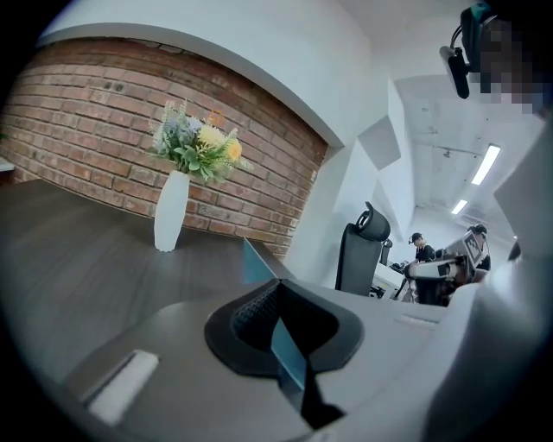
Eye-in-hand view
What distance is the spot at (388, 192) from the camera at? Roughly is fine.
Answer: 110 cm
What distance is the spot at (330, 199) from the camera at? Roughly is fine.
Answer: 64 cm
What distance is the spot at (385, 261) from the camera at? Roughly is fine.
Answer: 199 cm
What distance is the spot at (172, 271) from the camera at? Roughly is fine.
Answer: 23 cm
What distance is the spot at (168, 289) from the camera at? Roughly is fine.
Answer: 19 cm
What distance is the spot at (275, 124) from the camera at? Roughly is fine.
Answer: 53 cm
